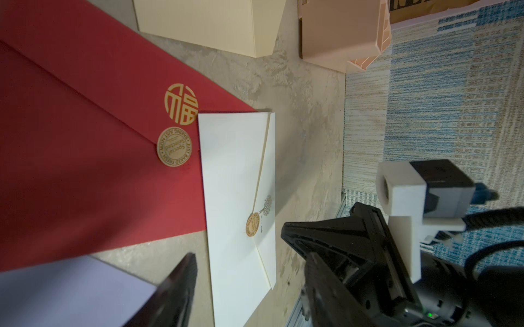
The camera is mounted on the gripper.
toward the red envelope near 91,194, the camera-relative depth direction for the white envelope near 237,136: closer
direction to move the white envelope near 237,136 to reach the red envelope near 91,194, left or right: left
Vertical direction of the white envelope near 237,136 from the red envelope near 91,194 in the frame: up
